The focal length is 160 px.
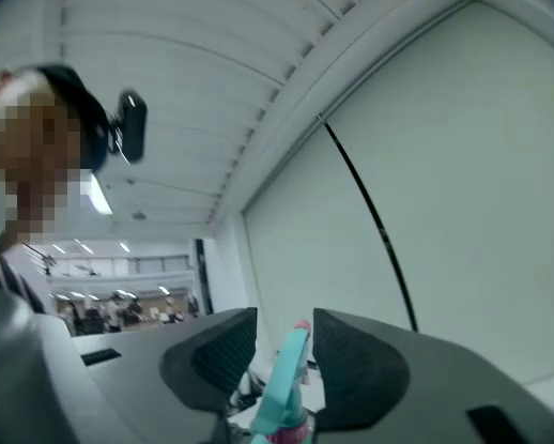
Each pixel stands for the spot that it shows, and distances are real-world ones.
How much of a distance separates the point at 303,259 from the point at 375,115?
50.41 inches

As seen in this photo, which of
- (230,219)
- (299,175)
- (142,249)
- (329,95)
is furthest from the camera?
(142,249)

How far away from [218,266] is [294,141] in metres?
2.631

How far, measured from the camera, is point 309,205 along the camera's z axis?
1379 millimetres

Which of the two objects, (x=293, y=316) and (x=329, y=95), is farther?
(x=293, y=316)

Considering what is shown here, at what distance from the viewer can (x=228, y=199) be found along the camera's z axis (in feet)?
7.394

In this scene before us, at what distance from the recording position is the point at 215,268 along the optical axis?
128.03 inches

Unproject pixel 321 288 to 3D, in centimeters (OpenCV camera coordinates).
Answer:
(37.0, 55.3, 125.0)

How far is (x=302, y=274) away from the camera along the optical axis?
1445 millimetres

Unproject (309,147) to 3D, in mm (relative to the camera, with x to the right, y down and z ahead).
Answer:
(291, -679, 1370)

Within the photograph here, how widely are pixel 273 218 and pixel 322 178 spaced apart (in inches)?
30.47

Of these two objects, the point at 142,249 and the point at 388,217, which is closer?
the point at 388,217

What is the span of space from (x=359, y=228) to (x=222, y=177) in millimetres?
1870

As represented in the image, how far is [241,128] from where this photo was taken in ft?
5.111

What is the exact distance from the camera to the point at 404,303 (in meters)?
0.724

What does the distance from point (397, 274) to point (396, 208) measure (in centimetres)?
39.3

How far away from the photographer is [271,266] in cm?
186.8

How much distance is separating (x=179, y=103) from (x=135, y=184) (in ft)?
4.209

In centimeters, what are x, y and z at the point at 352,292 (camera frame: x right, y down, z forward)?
(53.9, 50.2, 102.2)

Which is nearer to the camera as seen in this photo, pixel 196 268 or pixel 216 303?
pixel 216 303

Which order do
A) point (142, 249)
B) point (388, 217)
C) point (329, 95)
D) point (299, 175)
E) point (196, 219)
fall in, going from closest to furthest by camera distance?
point (388, 217) → point (329, 95) → point (299, 175) → point (196, 219) → point (142, 249)

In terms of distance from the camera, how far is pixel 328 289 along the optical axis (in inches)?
46.77

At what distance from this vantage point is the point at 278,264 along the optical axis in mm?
1747
